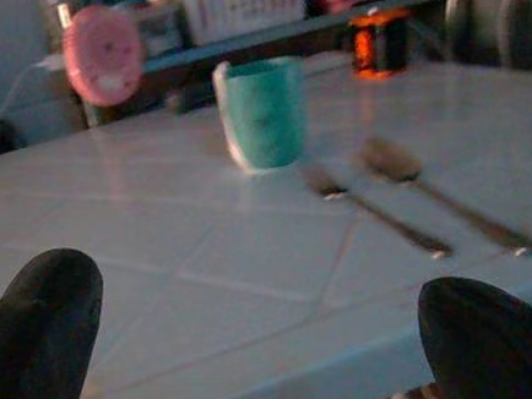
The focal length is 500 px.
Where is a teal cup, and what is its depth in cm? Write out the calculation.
Position in the image: (261, 111)
Edge pixels: (221, 120), (303, 111)
Size in the image = √((303 - 221)² + (120 - 111)²) = 82 px
Physical size ≈ 7.4 cm
Depth = focal length × physical size / size in the image = 500 × 7.4 / 82 = 45.1 cm
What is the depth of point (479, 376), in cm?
7.9
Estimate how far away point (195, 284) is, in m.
0.310
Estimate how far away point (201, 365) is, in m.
0.242
